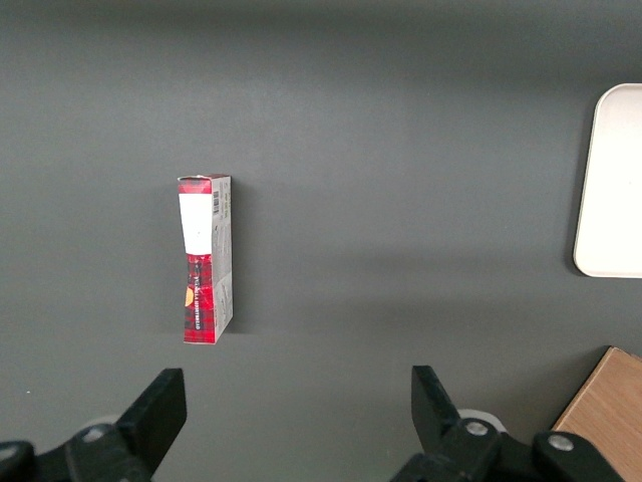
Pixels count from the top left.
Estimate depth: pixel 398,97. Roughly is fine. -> 51 cm
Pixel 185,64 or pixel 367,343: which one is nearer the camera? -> Pixel 185,64
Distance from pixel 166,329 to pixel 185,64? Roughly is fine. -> 37 cm
